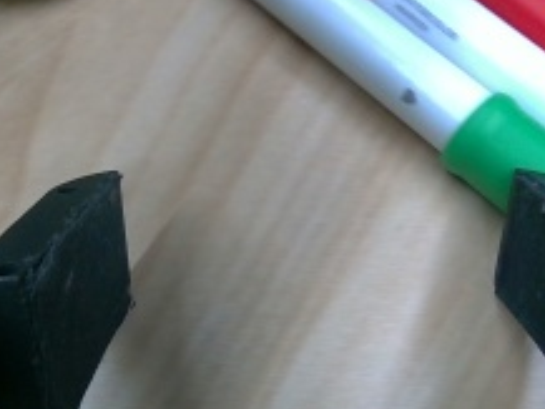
The camera is separated from the green-capped marker @ (398, 58) by 11 centimetres.
The camera is separated from the surface at (300, 121) by 12 centimetres.
The camera is separated from the surface at (199, 189) by 11 centimetres.
